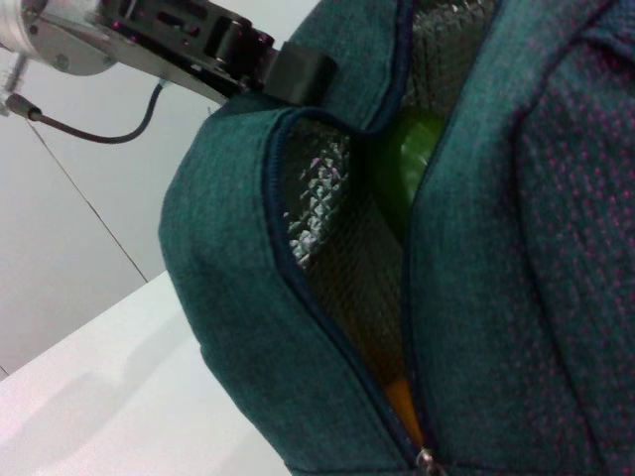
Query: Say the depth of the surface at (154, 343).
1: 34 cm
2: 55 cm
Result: 2: 55 cm
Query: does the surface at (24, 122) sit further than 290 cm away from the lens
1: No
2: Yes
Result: 1: No
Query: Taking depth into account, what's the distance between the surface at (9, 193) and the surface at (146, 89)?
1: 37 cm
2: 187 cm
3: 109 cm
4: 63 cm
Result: 1: 37 cm
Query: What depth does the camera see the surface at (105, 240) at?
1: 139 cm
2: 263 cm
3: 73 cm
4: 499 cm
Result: 1: 139 cm
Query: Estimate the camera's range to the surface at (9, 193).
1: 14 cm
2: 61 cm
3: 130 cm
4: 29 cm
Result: 3: 130 cm
